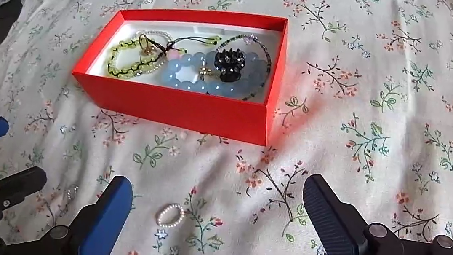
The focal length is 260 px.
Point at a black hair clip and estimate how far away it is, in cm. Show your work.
Position in the image: (233, 65)
Edge pixels: (229, 49), (229, 82)
Span in the image = 82 − 49 = 33 px
Actual span ≈ 2.5 cm
Depth = focal length × actual span ÷ span in the image = 260 × 2.5 ÷ 33 = 19.7 cm
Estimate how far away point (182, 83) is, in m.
0.195
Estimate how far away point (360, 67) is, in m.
0.221
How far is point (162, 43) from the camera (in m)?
0.235
